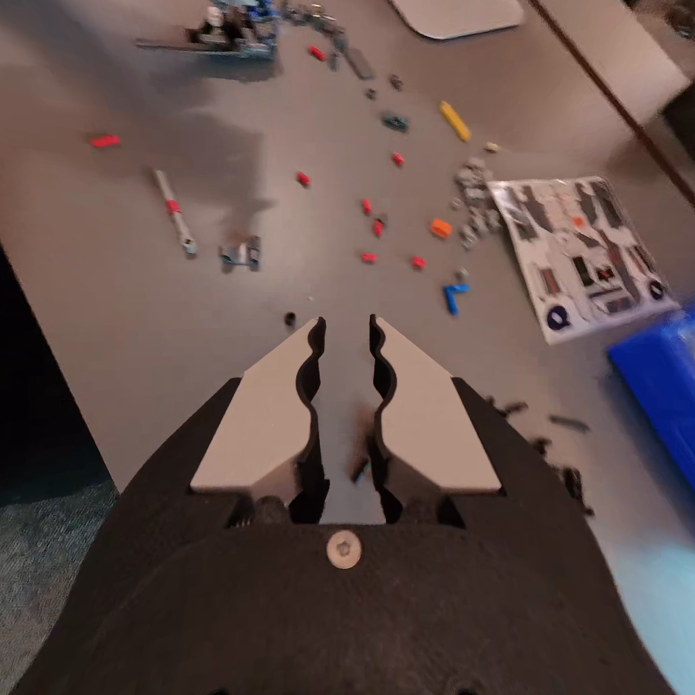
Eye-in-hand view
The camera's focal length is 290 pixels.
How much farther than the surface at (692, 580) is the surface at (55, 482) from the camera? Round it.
around 11 cm
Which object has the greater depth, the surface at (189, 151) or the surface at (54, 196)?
the surface at (189, 151)
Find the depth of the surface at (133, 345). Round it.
around 17 cm
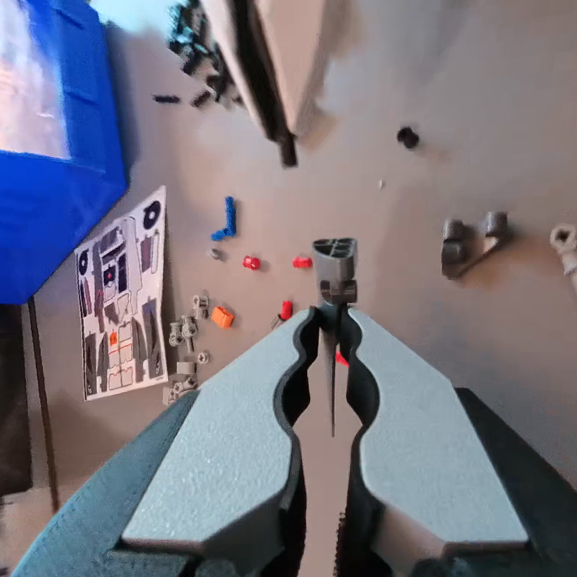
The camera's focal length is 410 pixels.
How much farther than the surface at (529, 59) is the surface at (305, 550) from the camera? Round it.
around 3 cm
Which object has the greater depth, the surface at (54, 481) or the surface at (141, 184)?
the surface at (54, 481)
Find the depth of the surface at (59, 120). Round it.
around 37 cm
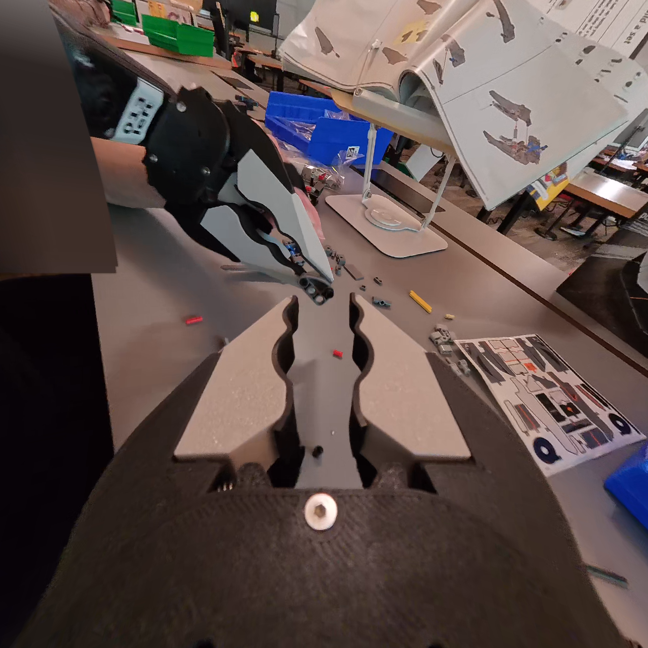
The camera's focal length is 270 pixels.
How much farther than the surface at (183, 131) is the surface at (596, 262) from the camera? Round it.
around 25 cm
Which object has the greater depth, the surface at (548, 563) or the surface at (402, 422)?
the surface at (402, 422)
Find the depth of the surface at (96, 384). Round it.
around 32 cm
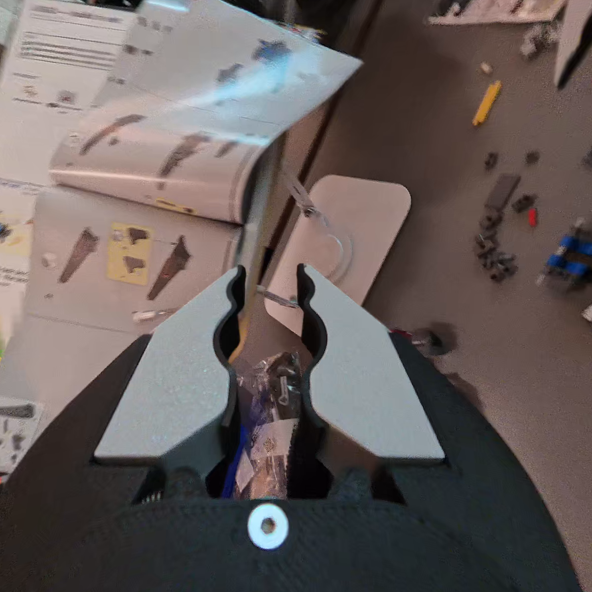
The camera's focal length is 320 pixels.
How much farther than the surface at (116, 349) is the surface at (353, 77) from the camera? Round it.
around 22 cm
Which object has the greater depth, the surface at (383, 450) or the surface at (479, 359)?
the surface at (479, 359)
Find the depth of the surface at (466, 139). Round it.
around 36 cm
